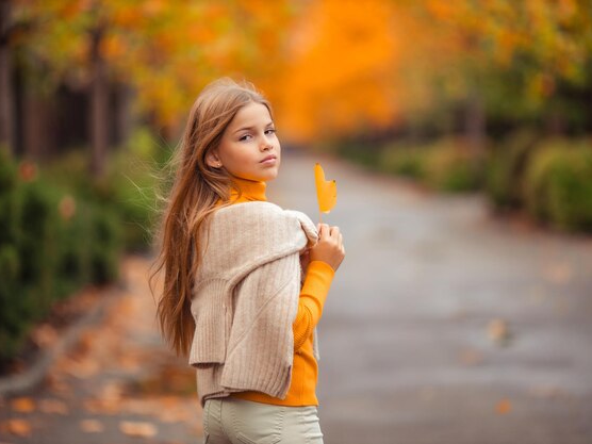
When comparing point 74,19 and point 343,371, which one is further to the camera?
point 74,19

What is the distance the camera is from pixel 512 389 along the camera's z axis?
12.0 metres

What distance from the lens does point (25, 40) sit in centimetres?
1825

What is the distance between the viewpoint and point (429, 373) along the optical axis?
43.0 ft

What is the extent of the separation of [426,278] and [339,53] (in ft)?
153

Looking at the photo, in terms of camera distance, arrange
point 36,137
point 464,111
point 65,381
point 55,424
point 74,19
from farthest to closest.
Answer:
point 464,111, point 36,137, point 74,19, point 65,381, point 55,424

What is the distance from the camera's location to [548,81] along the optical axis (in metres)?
23.4

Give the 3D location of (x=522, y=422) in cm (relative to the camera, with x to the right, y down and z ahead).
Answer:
(148, 131, 1042)

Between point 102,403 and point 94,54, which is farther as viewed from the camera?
point 94,54

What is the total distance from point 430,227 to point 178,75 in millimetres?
10447

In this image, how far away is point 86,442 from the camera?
9389 mm

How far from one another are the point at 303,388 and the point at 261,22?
22683 millimetres

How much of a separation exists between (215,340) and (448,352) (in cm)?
986

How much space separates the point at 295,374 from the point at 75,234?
1195 cm

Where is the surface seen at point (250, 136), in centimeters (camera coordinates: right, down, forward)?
(-13, -25, 468)

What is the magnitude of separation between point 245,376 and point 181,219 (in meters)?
0.58

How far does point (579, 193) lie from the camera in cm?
2886

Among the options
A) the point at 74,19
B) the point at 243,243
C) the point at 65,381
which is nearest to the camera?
the point at 243,243

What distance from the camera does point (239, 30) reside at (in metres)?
26.8

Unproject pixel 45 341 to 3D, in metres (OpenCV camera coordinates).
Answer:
(-2.12, 1.01, 13.55)

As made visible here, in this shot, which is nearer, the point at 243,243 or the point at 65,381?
the point at 243,243

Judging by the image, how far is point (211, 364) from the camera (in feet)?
15.3

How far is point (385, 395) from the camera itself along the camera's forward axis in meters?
12.0
